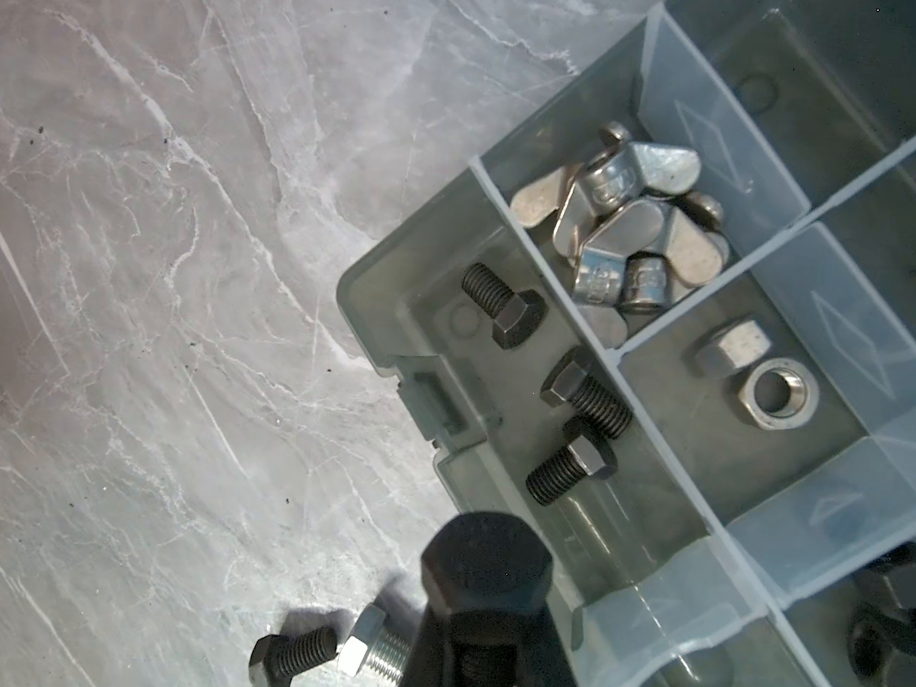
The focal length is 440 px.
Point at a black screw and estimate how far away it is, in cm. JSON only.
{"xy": [284, 656], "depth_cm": 19.6}
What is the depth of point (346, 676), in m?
0.205
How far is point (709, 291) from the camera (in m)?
0.121
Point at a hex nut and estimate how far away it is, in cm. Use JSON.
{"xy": [897, 582], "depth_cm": 13.8}
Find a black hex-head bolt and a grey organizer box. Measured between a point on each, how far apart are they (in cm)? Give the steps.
Black hex-head bolt: pixel (569, 385), depth ≈ 16.1 cm
Grey organizer box: pixel (902, 284), depth ≈ 15.8 cm
Difference in the image plane ≈ 12.4 cm
Depth difference = 16.1 − 15.8 = 0.3 cm
Straight-line distance = √(difference in the image plane² + depth difference²) = √(12.4² + 0.3²) = 12.4 cm
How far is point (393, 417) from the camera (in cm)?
20.3
